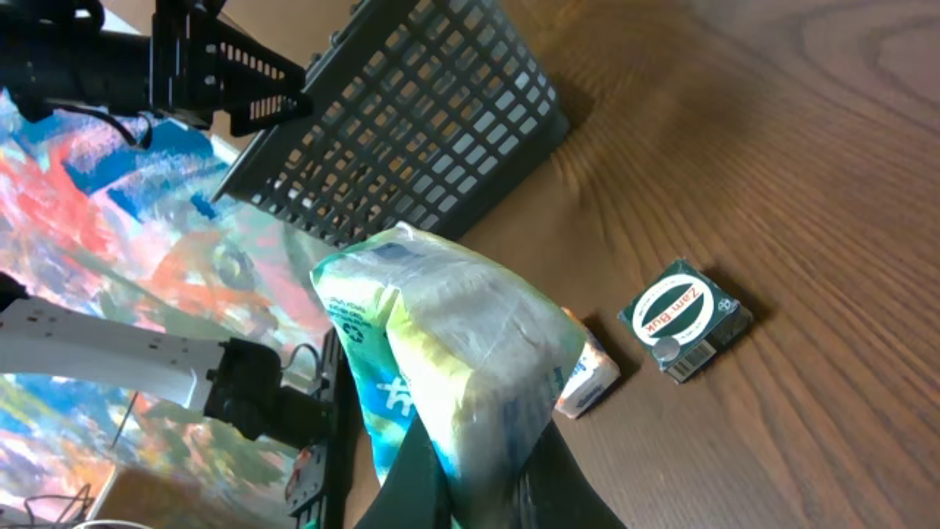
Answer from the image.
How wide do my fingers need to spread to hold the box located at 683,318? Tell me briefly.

The breadth of the box located at 683,318 is about 6.0cm.

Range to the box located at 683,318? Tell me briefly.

Along the camera's viewing axis, the box located at 683,318 is 31.4cm out.

